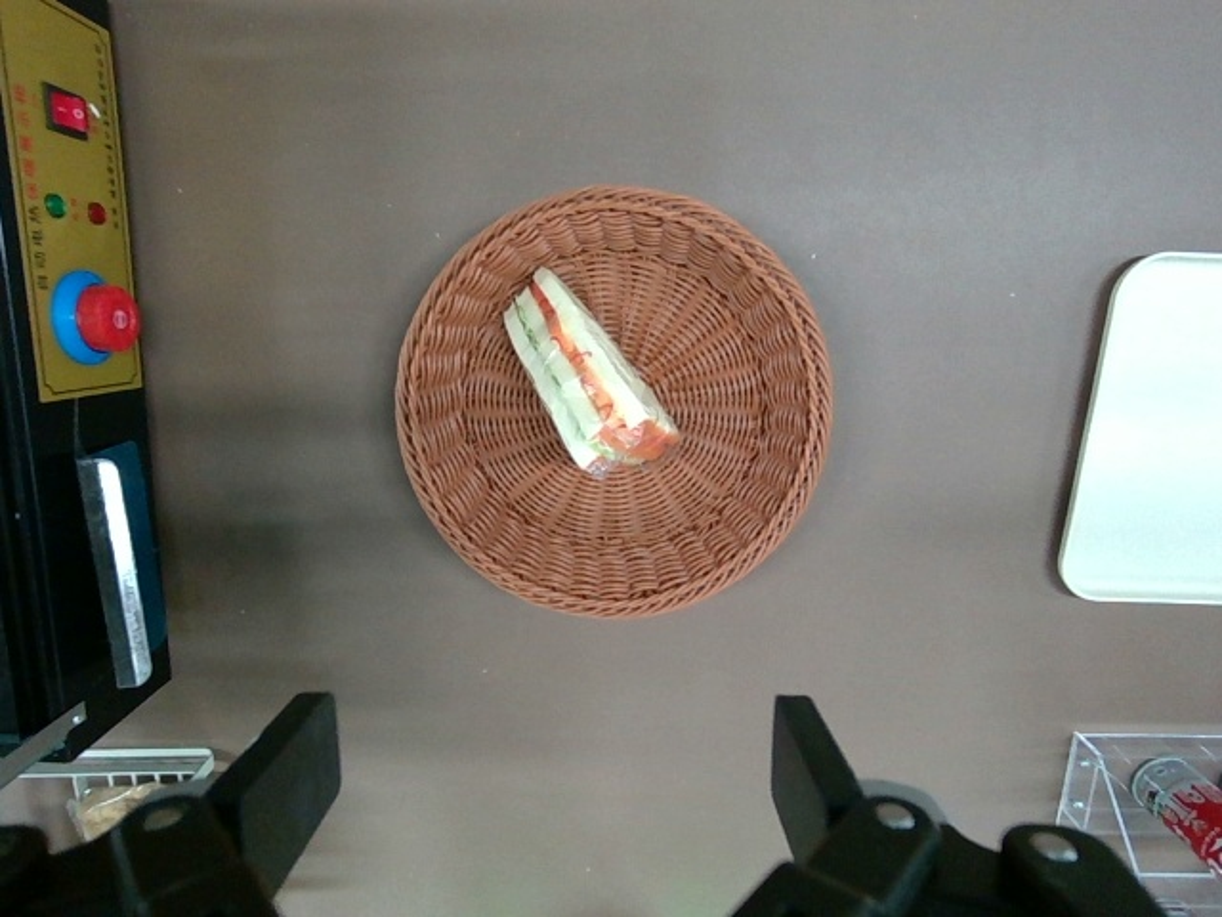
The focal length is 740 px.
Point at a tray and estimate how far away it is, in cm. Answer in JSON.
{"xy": [1154, 428], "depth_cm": 55.2}
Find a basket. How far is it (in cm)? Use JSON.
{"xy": [726, 480], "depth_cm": 55.1}
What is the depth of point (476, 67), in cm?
49.5
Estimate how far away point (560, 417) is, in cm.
44.5
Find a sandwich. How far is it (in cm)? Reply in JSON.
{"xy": [583, 371], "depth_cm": 44.6}
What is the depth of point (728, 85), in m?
0.498
